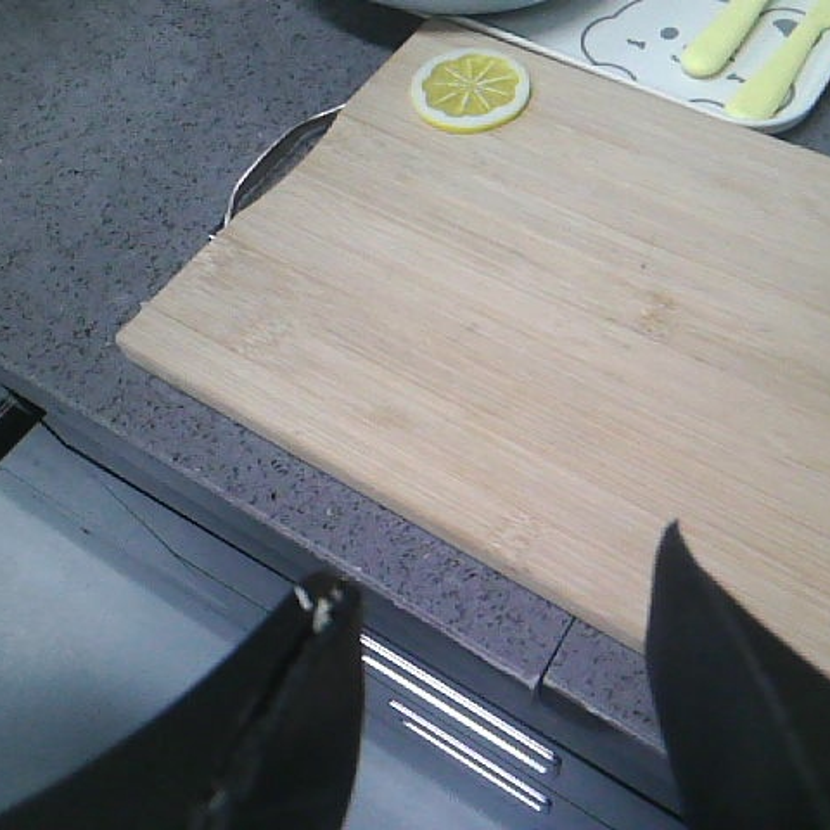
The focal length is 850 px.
Depth-wise, along the approach, the light wooden cutting board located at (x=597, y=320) lies in front of the fingers by nine inches.
With respect to the fingers, the light wooden cutting board is located on the right.
